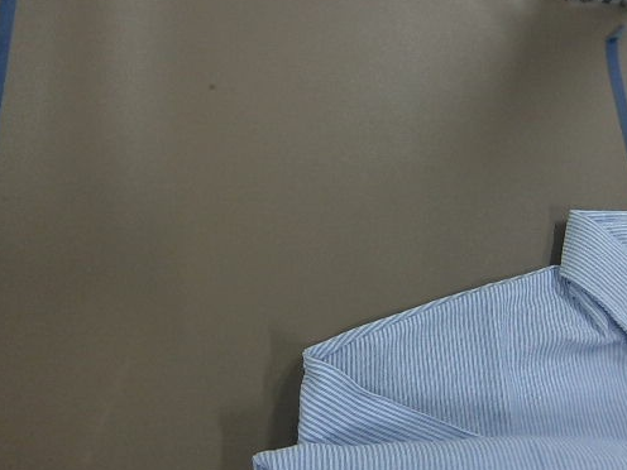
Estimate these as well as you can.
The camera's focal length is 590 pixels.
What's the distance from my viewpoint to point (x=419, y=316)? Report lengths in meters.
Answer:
Approx. 0.32 meters.
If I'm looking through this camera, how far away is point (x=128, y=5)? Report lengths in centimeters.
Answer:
Approx. 35 centimeters.
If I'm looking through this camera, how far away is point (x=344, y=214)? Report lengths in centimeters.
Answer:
Approx. 34 centimeters.
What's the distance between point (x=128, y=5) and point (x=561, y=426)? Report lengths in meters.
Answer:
Approx. 0.35 meters.
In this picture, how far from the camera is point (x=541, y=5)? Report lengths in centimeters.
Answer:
Approx. 42 centimeters.
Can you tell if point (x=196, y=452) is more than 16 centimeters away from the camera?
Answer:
Yes.
